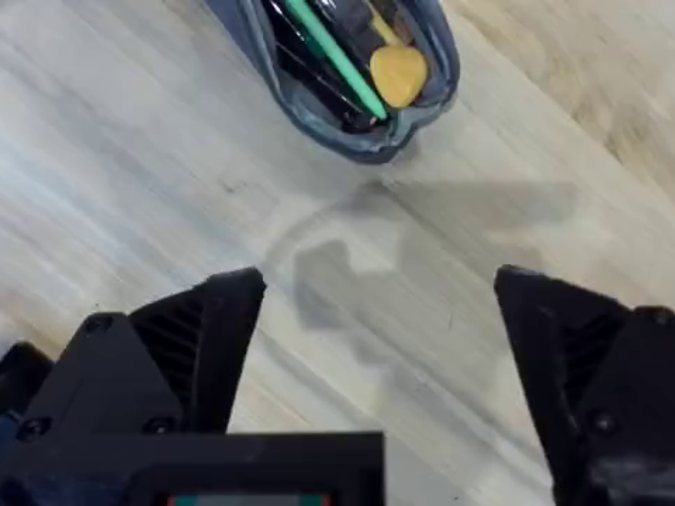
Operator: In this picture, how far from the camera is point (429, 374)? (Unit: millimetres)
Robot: Its depth is about 414 mm.
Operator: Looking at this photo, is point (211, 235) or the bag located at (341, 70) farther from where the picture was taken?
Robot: I'd go with point (211, 235).
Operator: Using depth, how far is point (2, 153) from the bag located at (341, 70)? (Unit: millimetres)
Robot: The distance is about 265 mm.
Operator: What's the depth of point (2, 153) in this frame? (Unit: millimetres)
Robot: Depth: 405 mm.
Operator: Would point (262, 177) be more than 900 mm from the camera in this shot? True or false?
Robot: False
